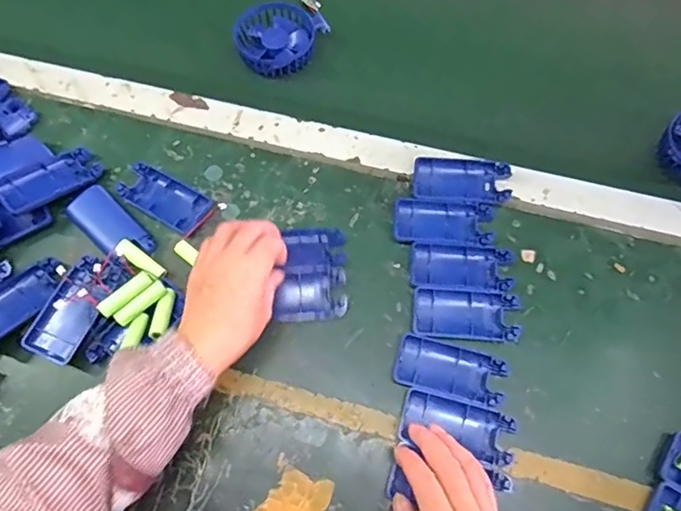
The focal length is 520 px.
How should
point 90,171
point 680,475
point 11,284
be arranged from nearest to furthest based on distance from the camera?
point 680,475 → point 11,284 → point 90,171

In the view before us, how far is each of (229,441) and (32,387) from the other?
185mm

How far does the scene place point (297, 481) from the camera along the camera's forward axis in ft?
1.424

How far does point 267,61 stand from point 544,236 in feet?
1.146

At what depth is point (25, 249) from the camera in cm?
51.4

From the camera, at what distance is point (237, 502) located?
42.9 centimetres

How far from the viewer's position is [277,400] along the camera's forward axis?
0.458 metres

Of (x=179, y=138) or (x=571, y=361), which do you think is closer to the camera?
(x=571, y=361)

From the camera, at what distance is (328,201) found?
529mm

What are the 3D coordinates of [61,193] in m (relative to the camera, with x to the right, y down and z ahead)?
(-0.275, -0.061, 0.516)

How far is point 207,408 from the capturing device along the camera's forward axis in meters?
0.458

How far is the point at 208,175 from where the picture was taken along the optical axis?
0.541 m

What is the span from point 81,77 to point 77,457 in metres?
0.423

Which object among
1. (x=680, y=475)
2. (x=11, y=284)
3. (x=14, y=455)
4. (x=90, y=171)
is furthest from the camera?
(x=90, y=171)

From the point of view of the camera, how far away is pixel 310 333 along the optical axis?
48.0 cm

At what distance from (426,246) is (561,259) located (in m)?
0.130

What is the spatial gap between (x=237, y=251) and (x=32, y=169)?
10.13 inches

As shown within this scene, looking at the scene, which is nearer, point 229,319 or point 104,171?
point 229,319

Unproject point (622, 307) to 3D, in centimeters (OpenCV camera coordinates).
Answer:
(26.0, 4.7, 48.3)

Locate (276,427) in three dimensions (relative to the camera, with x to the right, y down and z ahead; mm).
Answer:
(-55, 148, 450)

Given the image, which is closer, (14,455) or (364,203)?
(14,455)

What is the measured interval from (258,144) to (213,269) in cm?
18.5

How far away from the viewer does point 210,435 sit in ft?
1.474
